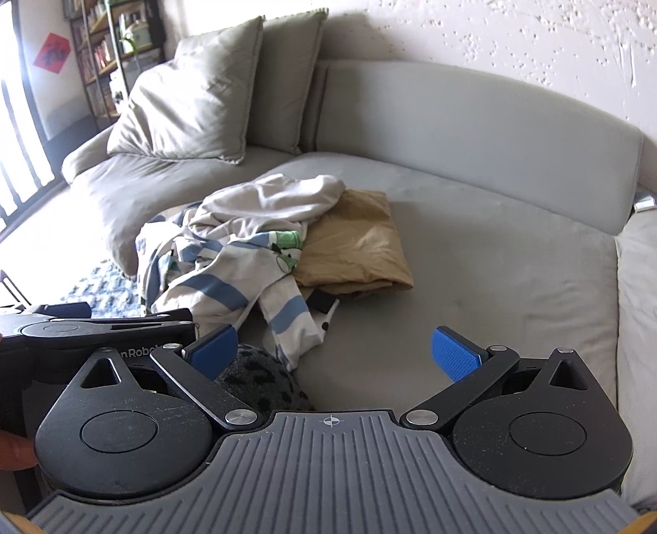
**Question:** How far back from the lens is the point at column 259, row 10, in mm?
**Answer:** I'd say 840mm.

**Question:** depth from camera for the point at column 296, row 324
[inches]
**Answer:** Looks like 13.1in.

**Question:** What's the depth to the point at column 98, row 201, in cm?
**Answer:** About 73.9cm from the camera.

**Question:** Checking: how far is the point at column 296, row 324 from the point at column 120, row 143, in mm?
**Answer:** 1290mm or so.

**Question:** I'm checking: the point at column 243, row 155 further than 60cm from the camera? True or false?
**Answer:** True.

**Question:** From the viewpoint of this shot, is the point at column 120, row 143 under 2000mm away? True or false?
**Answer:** True.

